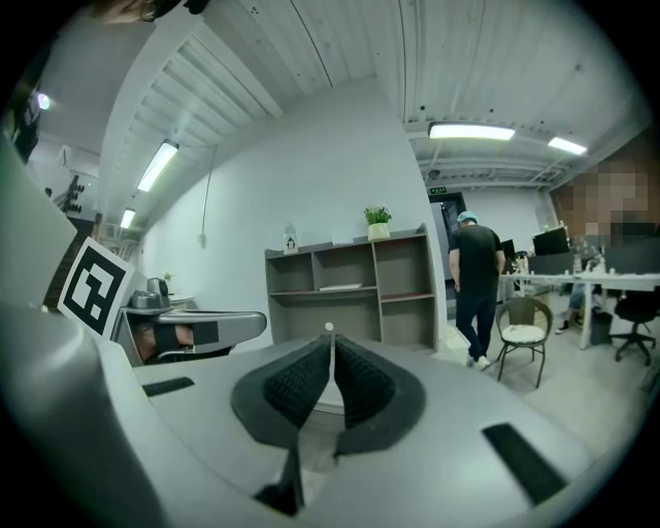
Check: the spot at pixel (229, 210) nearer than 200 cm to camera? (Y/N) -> Y.
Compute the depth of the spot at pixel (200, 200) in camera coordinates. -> 146 cm.
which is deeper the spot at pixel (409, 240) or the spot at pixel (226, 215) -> The spot at pixel (226, 215).
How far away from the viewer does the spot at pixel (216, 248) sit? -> 127 cm.
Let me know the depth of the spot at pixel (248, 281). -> 109 cm.
